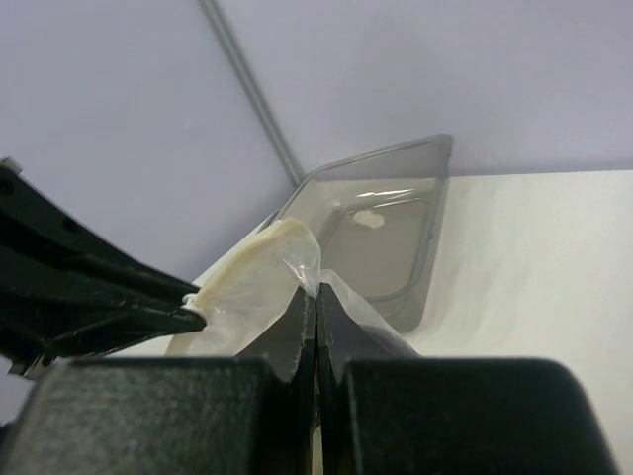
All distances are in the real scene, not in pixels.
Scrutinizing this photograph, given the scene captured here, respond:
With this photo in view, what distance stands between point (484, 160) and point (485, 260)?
9.93 inches

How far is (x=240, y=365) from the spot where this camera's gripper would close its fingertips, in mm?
115

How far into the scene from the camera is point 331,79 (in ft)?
2.552

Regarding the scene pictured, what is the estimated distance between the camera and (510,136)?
63.0 cm

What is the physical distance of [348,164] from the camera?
2.572 feet

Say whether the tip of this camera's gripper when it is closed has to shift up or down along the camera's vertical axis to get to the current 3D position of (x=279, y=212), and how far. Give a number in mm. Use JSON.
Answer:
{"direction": "up", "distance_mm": 74}

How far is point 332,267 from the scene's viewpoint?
65.5 centimetres

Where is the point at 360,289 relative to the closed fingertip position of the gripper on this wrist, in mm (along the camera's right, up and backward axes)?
(61, -51, -428)

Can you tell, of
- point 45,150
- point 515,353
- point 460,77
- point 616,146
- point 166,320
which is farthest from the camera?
point 45,150

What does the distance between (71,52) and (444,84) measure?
0.653 metres

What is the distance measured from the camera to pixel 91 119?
2.337 ft

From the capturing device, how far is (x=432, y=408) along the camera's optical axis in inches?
1.22

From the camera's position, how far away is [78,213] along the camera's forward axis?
71.5cm

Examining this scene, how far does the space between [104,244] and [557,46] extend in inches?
23.18

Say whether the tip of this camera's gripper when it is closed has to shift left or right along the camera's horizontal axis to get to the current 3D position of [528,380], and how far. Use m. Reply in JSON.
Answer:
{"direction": "right", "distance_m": 0.019}

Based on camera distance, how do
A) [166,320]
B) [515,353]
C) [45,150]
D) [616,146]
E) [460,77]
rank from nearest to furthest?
[166,320], [515,353], [616,146], [460,77], [45,150]

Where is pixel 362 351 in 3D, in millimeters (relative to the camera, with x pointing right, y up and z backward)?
(9, -23, -82)

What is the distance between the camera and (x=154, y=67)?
78.0 cm

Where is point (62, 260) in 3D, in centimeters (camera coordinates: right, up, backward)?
(-13.4, -1.0, -19.9)

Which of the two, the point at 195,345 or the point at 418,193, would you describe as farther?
the point at 418,193

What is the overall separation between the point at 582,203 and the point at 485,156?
19.6 centimetres

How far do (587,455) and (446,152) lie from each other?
2.088ft

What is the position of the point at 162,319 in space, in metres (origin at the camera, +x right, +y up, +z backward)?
(-0.082, -0.040, -0.199)

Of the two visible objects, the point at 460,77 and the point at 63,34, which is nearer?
the point at 460,77

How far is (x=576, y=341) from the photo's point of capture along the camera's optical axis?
373mm

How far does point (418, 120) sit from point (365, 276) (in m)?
0.323

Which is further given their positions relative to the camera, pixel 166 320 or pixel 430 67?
pixel 430 67
